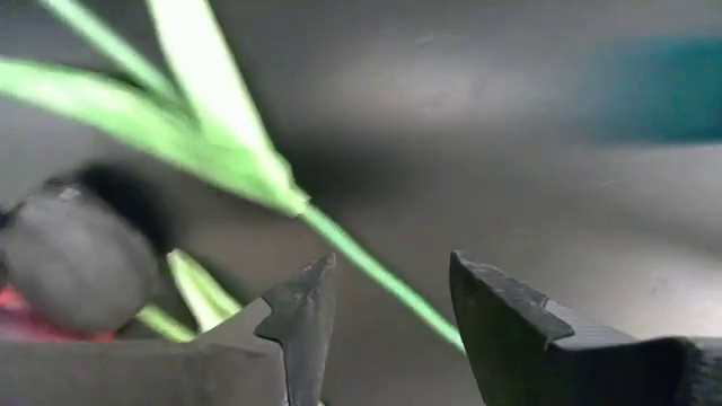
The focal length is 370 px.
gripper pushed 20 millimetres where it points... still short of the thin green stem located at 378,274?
yep
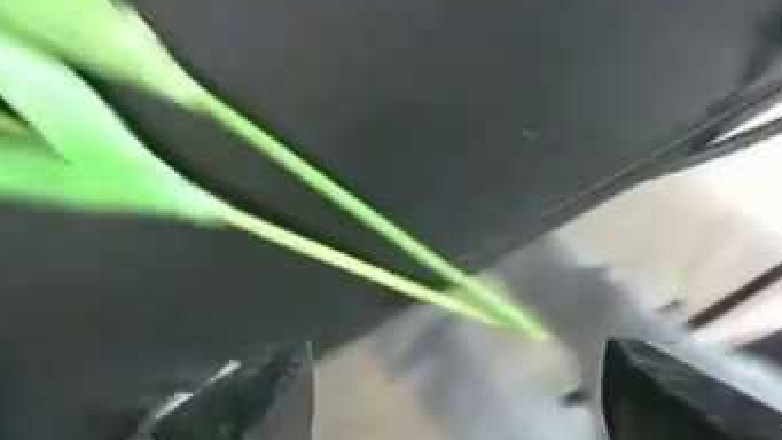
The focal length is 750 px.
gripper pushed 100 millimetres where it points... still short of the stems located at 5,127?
nope
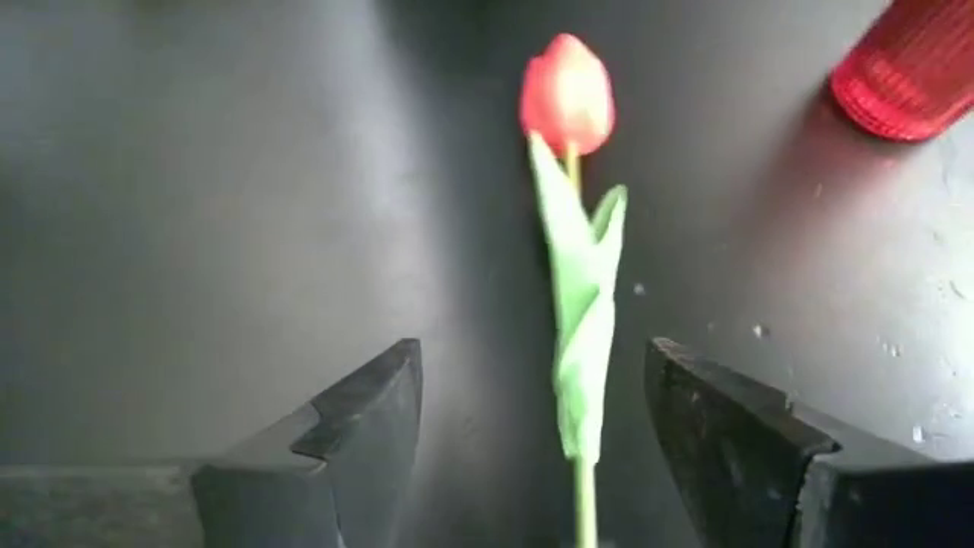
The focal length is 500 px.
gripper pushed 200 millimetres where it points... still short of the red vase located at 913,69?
nope
